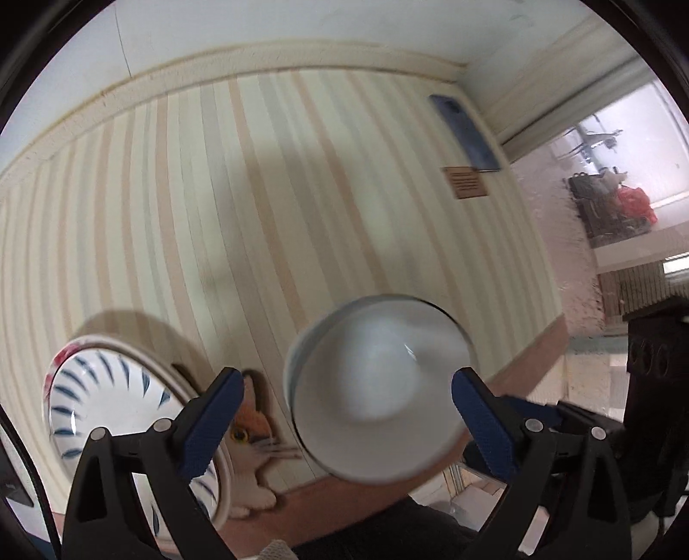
Prompt: does the point at column 149, row 138 exceed 50 centimeters in distance from the camera
(Y/N)
Response: N

Prompt: what depth is the point at column 526, row 239 at
(Unit: cm) Roughly is fine.
Response: 34

Prompt: The point at column 200, row 381 or the point at column 219, row 481: which one is nearer the camera?
Response: point at column 219, row 481

Prompt: the depth at the point at column 212, row 157 in cm? Roughly is fine.
Response: 22

